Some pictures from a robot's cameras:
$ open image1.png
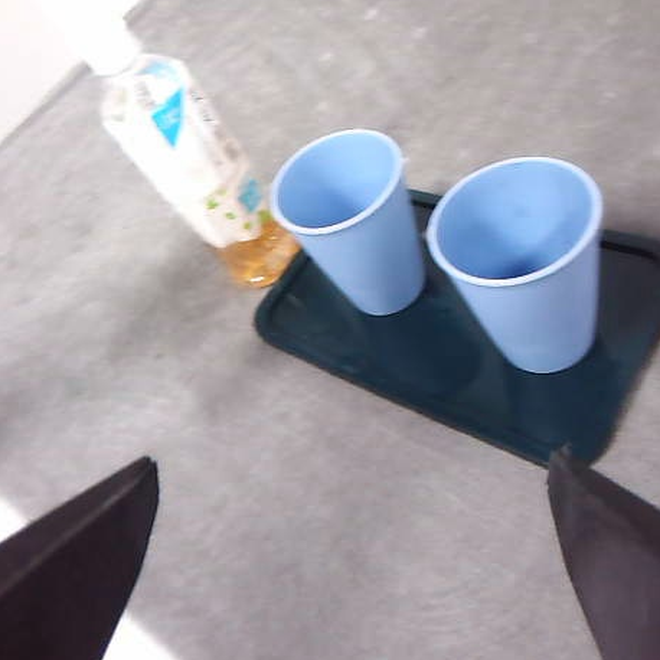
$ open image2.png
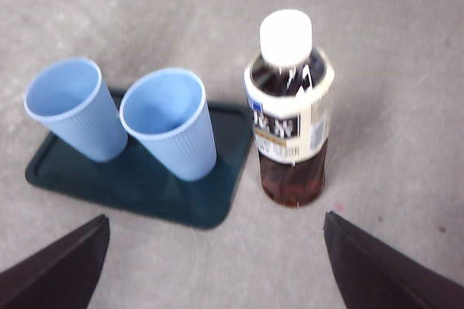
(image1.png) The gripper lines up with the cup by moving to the right.
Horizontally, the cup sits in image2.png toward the left.
